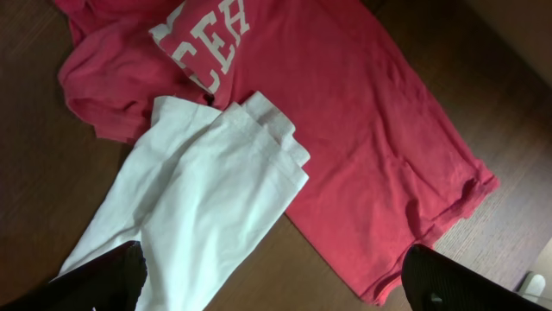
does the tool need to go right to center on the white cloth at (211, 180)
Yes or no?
No
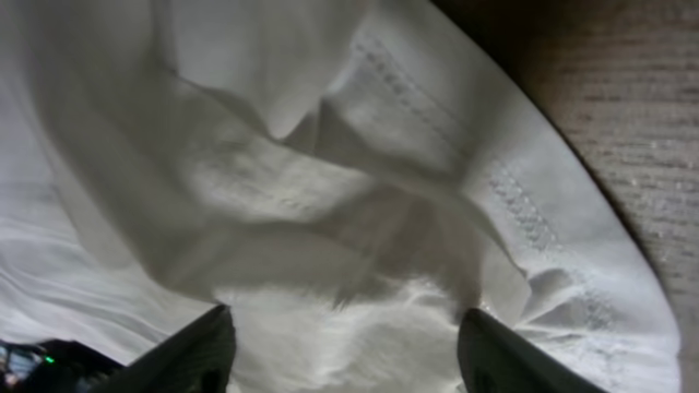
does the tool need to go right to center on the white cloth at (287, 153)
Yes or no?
No
